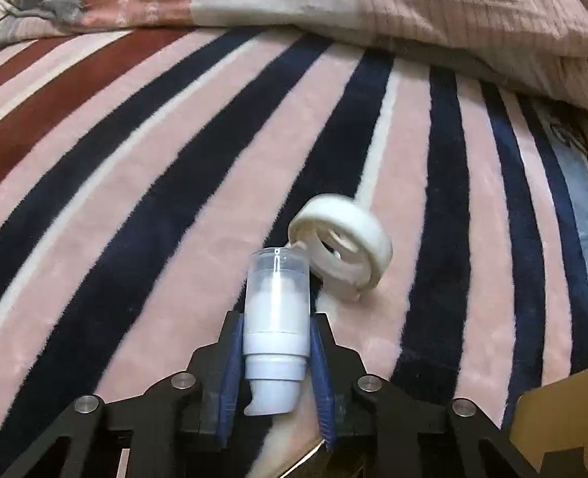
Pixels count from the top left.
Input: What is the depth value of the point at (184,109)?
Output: About 18.8cm.
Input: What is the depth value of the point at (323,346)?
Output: About 9.8cm.
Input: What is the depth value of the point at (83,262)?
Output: About 12.2cm.
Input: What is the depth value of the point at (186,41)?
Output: About 25.0cm.
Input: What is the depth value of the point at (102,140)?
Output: About 16.3cm.
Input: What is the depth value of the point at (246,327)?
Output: About 10.7cm.
